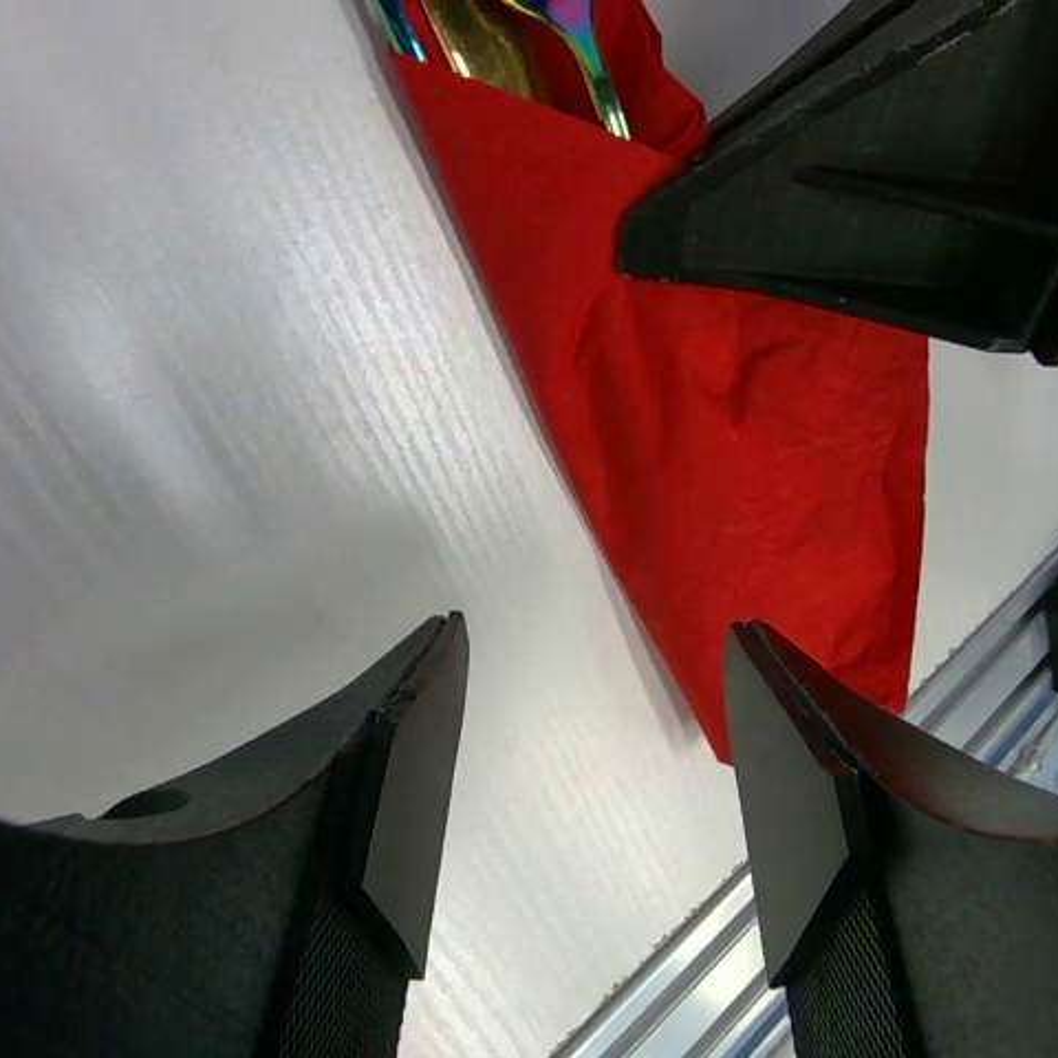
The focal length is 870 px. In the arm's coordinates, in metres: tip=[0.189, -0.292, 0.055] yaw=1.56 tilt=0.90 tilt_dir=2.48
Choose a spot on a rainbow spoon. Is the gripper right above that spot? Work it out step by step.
Rainbow spoon: at (578, 31)
Going straight down, the gripper lands at: (468, 586)
Gap right in the image ≈ 0.015 m
Gap up in the image ≈ 0.105 m
Image right, in the arm's axes = (cos(yaw), sin(yaw)) = (cos(1.56), sin(1.56)) = (0.011, 1.000)
Image up, in the arm's axes = (-sin(yaw), cos(yaw)) = (-1.000, 0.011)
Move = gap right · image right + gap up · image up = 0.015 · (0.011, 1.000) + 0.105 · (-1.000, 0.011) = (-0.105, 0.016) m
Goal = tip + move = (0.189, -0.292) + (-0.105, 0.016) = (0.084, -0.276) m
Length of the move = √((-0.105)² + 0.016²) = 0.106 m
Lined up (within 0.02 m)? 0.106 ≥ 0.02, so no
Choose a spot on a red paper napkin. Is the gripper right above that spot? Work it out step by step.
Red paper napkin: at (735, 430)
Going straight down, the gripper lands at: (468, 586)
Gap right in the image ≈ 0.058 m
Gap up in the image ≈ 0.032 m
Image right, in the arm's axes = (cos(yaw), sin(yaw)) = (cos(1.56), sin(1.56)) = (0.011, 1.000)
Image up, in the arm's axes = (-sin(yaw), cos(yaw)) = (-1.000, 0.011)
Move = gap right · image right + gap up · image up = 0.058 · (0.011, 1.000) + 0.032 · (-1.000, 0.011) = (-0.031, 0.058) m
Goal = tip + move = (0.189, -0.292) + (-0.031, 0.058) = (0.158, -0.234) m
Length of the move = √((-0.031)² + 0.058²) = 0.066 m
Lined up (within 0.02 m)? 0.066 ≥ 0.02, so no
